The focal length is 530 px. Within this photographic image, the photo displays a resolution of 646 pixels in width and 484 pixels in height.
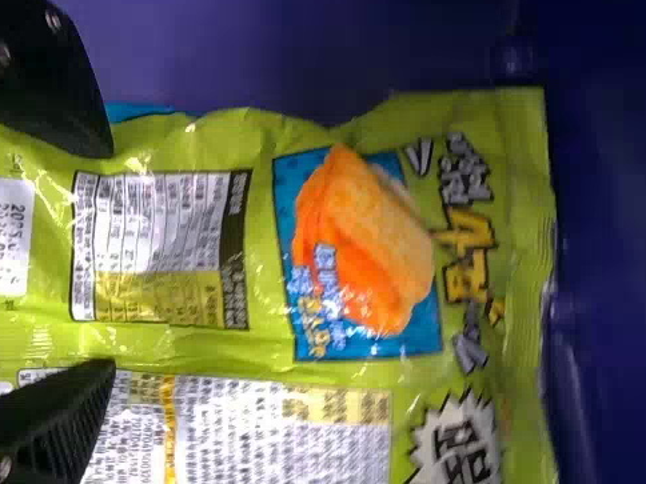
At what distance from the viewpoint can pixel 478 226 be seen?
178mm

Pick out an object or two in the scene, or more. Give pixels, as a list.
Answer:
- bag [263,274]

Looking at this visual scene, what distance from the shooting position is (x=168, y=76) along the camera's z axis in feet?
0.680

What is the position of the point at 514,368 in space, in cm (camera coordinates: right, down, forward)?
(6.7, 4.5, 18.4)

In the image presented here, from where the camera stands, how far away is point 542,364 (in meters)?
0.193

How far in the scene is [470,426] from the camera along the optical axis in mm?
172

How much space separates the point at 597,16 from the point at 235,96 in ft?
0.418

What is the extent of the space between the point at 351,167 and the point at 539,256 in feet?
0.244

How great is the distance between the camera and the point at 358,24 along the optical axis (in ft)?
0.689

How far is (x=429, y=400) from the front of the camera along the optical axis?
0.172 meters

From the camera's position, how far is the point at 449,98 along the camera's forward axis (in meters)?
0.192

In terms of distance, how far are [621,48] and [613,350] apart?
9.8 cm

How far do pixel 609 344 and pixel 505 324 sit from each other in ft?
0.120

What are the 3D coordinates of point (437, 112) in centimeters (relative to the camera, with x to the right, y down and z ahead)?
(4.0, -4.6, 18.9)

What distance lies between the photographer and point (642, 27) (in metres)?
0.149
